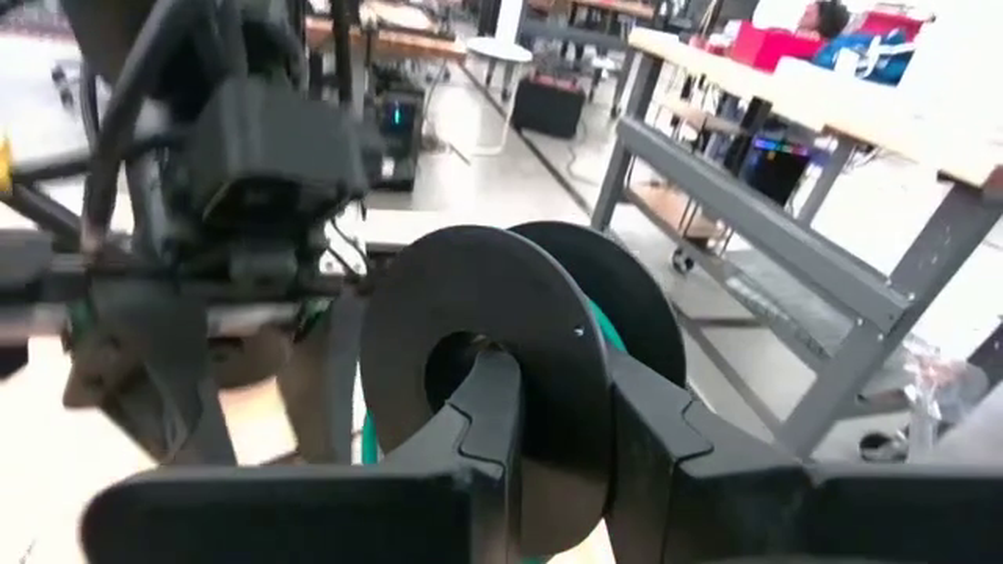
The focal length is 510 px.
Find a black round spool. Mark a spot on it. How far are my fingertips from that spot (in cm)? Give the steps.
Where the fingertips would meet: at (549, 364), depth ≈ 10.9 cm
Black round spool: at (615, 281), depth ≈ 11.9 cm
Forward = object depth − fingertip depth = 11.9 − 10.9 = 1.0 cm
Right of the fingertips ≈ 1.7 cm
Down from the fingertips ≈ -1.8 cm
Straight-line distance = √(forward² + right² + down²) = √(1.0² + 1.7² + (-1.8)²) = 2.7 cm
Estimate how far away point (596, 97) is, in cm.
508.8
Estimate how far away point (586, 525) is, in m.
0.090
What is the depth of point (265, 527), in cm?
3.5
